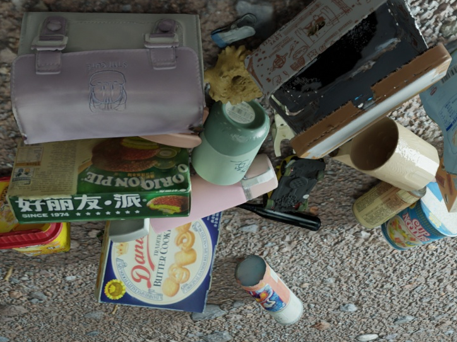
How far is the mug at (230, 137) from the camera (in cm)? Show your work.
Edges: (254, 100), (216, 185)
Physical size parallel to the image plane ≈ 12.7 cm
Size in the image = √((254 − 216)² + (185 − 100)²) = 93 px
Focal length ≈ 580 px
Distance = focal length × physical size / size in the image = 580 × 12.7 / 93 = 79.2 cm
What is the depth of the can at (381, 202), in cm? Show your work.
Edges: (359, 223), (408, 191)
Physical size parallel to the image plane ≈ 9.6 cm
Size in the image = √((408 − 359)² + (223 − 191)²) = 59 px
Distance = focal length × physical size / size in the image = 580 × 9.6 / 59 = 94.4 cm
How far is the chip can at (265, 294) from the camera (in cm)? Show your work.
Edges: (241, 261), (296, 322)
Physical size parallel to the image plane ≈ 16.9 cm
Size in the image = √((296 − 241)² + (322 − 261)²) = 82 px
Distance = focal length × physical size / size in the image = 580 × 16.9 / 82 = 119.5 cm
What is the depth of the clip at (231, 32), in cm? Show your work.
Edges: (213, 41), (257, 19)
Physical size parallel to the image plane ≈ 5.7 cm
Size in the image = √((257 − 213)² + (41 − 19)²) = 49 px
Distance = focal length × physical size / size in the image = 580 × 5.7 / 49 = 67.5 cm
